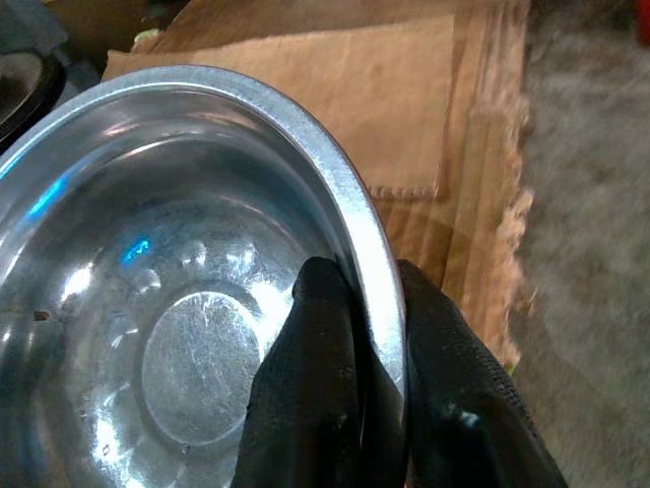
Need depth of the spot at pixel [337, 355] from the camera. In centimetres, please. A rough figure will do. Estimated at 6 cm.
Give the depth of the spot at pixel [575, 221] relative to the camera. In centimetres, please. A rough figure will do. Roughly 16 cm.
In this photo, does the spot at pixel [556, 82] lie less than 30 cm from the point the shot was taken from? yes
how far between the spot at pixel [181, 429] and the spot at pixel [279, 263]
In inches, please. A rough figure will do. That's roughly 2 in.
